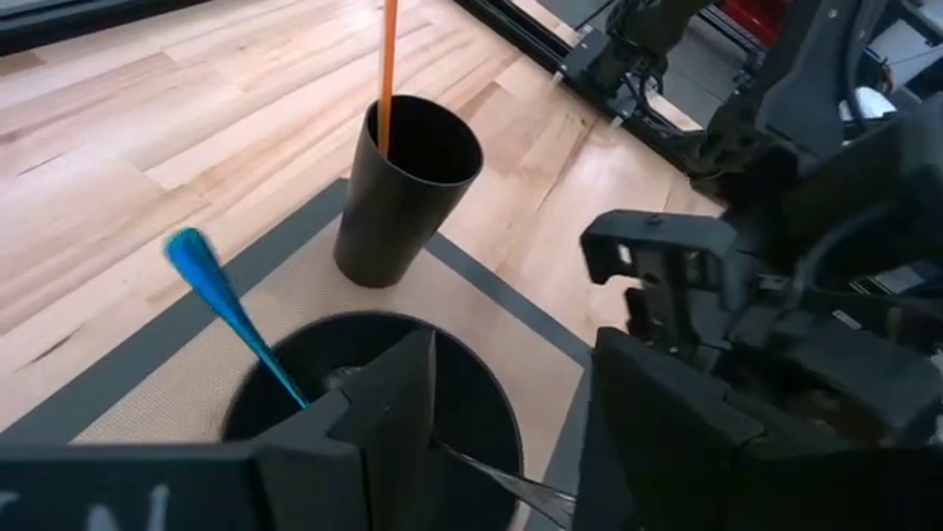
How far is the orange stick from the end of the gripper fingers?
around 21.9 centimetres
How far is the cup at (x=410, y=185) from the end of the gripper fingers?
around 17.8 centimetres
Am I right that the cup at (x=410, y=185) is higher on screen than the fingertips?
yes
